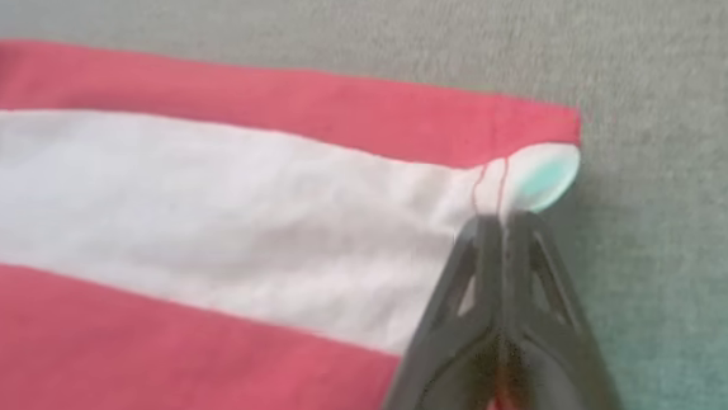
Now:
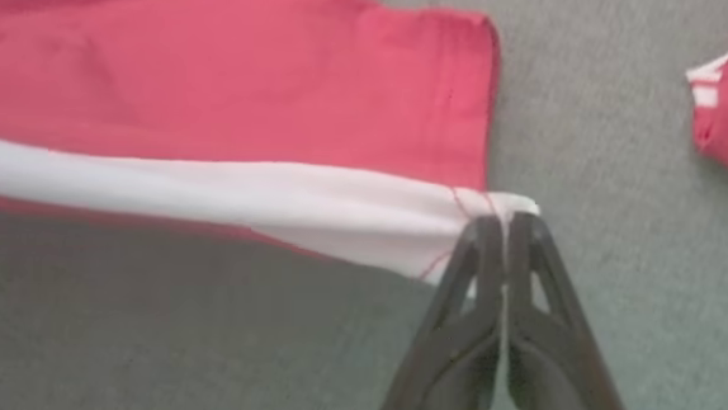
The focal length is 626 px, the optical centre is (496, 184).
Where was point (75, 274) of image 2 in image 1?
out of view
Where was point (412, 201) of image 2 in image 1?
moved
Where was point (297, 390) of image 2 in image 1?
out of view
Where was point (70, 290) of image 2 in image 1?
out of view
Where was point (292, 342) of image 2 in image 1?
out of view
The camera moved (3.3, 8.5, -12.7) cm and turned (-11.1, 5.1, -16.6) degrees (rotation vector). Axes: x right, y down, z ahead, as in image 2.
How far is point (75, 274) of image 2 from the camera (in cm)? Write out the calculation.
Match in image 1: out of view, so can't triangulate
Depth: about 21.1 cm
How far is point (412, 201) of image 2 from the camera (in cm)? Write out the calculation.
Match in image 1: it moved, so can't triangulate
Depth: about 12.3 cm
